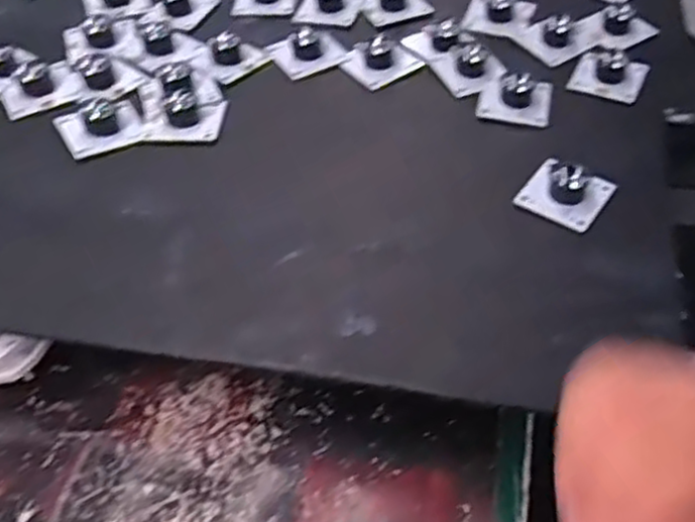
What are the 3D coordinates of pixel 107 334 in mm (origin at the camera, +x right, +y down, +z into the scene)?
(-107, 34, 354)

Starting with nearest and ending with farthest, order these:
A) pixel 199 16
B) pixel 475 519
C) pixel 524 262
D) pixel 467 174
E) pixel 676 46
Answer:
pixel 475 519
pixel 524 262
pixel 467 174
pixel 199 16
pixel 676 46

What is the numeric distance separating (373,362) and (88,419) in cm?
15.6

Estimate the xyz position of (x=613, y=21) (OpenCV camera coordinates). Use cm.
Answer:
(18.8, -16.7, 51.4)

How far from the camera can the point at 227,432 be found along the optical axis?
14.90 inches

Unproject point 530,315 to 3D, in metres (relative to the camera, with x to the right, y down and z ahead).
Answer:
(0.089, 0.027, 0.352)

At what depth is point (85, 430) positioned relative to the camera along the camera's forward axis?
386mm

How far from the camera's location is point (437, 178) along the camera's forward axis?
0.420m

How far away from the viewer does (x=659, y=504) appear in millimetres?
196

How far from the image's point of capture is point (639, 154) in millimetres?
427

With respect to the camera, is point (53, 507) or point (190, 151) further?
point (190, 151)

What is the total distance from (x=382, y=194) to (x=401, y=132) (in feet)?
0.182

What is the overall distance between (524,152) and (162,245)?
207 millimetres

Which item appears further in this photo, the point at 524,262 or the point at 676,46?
the point at 676,46

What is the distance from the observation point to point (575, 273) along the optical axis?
14.53 inches

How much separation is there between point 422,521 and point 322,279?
125 mm

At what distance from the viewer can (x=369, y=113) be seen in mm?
469

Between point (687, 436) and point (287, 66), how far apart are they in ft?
1.234

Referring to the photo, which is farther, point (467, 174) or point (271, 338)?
point (467, 174)

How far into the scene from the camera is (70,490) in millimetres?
364

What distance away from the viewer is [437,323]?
348 millimetres

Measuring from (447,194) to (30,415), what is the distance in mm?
243

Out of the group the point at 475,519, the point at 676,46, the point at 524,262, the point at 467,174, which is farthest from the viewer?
the point at 676,46
